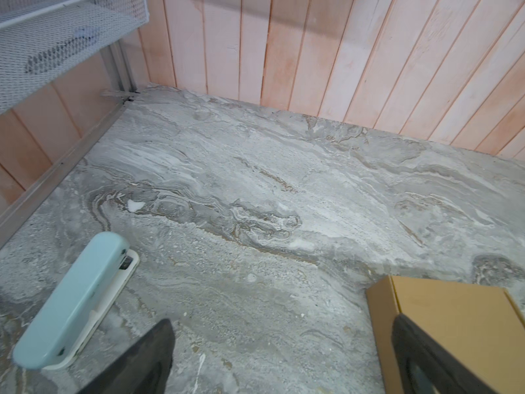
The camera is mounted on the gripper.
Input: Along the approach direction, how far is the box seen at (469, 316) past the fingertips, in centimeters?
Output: 8.8 centimeters more.
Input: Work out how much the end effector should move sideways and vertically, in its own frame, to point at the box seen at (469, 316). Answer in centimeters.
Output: The in-plane displacement from the gripper axis to the box seen at (469, 316) amounts to 18.9 centimeters to the right and 11.0 centimeters down.
